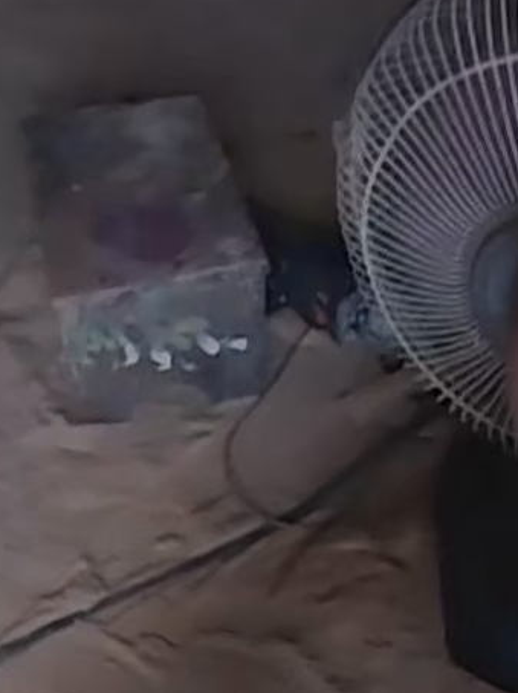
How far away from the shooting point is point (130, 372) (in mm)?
1017

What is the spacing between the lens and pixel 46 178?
1055 millimetres

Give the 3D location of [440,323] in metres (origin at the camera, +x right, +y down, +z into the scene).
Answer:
(0.110, -0.013, 0.684)

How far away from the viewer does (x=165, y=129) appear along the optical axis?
110.4 centimetres

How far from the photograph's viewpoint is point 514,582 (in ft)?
2.782

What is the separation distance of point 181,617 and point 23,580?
0.141 meters

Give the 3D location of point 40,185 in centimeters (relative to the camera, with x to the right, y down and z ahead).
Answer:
(-20.8, -15.2, 104.5)

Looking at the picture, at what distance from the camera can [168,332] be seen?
100.0cm

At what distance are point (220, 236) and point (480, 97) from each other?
0.450 meters

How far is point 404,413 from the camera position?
42.27 inches

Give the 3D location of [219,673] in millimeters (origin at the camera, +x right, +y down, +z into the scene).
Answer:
(-31, 256, 854)

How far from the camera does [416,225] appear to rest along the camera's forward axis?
0.654 metres

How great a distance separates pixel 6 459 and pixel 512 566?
0.471m

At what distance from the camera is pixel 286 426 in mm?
1083

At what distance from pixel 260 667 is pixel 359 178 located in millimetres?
399

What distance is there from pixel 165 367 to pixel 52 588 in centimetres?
23.0

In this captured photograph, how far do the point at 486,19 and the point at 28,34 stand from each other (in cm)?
109.1

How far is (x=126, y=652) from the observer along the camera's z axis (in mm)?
865
